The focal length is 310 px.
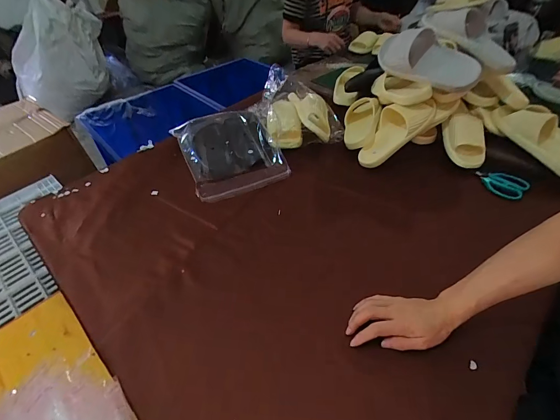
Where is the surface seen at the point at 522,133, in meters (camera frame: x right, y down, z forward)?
(0.619, -0.196, 0.789)

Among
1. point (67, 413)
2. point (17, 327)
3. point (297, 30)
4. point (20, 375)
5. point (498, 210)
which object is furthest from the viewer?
point (297, 30)

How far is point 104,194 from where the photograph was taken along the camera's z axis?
0.780 metres

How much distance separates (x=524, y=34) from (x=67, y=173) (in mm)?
1879

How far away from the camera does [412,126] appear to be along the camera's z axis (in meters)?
0.775

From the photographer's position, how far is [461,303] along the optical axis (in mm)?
450

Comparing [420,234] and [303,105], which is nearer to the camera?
[420,234]

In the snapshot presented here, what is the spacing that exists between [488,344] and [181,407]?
1.610 ft

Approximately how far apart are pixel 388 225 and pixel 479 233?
0.193 metres

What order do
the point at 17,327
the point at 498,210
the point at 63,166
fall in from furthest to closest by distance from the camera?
1. the point at 63,166
2. the point at 498,210
3. the point at 17,327

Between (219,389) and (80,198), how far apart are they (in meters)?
0.579

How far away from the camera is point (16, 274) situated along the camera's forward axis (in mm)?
714

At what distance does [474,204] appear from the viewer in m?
0.713

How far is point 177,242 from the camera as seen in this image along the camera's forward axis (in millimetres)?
656

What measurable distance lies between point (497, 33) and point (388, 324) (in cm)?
129.2

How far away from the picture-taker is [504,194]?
0.720m

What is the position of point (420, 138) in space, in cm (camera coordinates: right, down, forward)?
(38.8, -19.6, 85.1)

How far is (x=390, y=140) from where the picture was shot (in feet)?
2.633

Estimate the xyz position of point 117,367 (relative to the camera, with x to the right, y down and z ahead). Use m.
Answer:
(-0.265, 0.256, 0.503)

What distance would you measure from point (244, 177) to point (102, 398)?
51.8 cm

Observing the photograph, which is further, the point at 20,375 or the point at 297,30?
the point at 297,30

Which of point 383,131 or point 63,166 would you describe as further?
point 63,166

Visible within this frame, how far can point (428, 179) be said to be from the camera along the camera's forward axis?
2.562ft
